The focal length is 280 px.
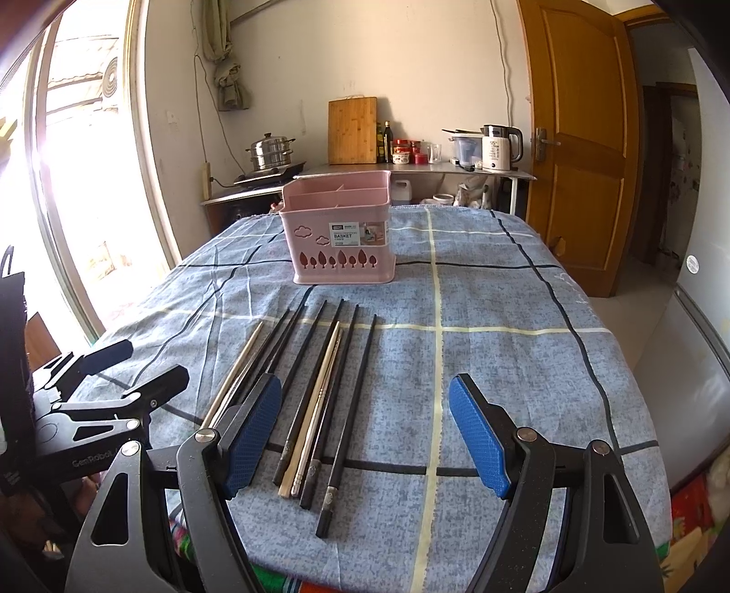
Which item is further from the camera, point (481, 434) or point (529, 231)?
point (529, 231)

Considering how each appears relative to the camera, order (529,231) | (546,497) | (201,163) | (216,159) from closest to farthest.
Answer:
(546,497) → (529,231) → (201,163) → (216,159)

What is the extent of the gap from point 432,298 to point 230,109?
2.002m

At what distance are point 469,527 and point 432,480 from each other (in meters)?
0.045

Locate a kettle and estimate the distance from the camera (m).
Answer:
(500, 146), 1.033 m

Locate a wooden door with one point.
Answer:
(580, 137)

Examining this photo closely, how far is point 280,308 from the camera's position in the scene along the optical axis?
35.5 cm

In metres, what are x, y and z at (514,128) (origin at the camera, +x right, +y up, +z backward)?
(0.700, 0.821, -0.967)

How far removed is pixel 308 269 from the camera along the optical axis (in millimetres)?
396

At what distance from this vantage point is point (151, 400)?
0.120m

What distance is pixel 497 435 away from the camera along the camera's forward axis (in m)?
0.072

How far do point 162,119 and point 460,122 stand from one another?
1.724 m

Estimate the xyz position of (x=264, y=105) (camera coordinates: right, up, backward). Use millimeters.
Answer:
(-672, 1368, -1467)

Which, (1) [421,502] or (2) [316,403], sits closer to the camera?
(1) [421,502]

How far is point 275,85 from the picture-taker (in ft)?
4.526

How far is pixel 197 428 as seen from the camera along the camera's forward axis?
0.206m

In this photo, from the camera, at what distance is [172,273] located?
0.501 metres

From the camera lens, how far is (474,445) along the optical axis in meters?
0.083

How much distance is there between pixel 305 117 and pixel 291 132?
0.464 feet
